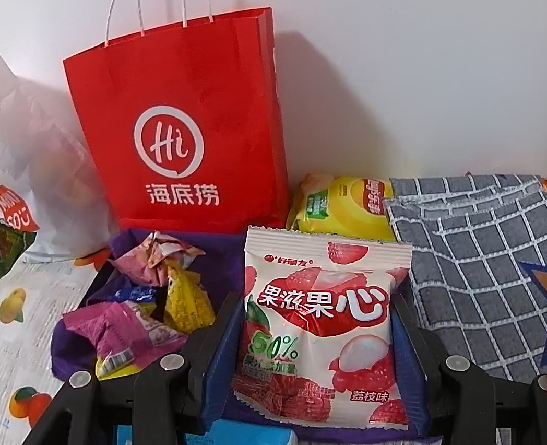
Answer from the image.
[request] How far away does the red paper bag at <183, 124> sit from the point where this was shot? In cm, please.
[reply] 30.0 centimetres
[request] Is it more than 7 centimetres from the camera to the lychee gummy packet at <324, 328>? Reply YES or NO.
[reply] YES
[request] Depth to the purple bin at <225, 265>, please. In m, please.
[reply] 0.376 metres
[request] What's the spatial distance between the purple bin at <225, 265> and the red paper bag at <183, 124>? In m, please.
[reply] 0.168 metres
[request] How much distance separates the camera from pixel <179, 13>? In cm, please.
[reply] 32.1 centimetres
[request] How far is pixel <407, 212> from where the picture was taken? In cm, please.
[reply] 33.3 centimetres
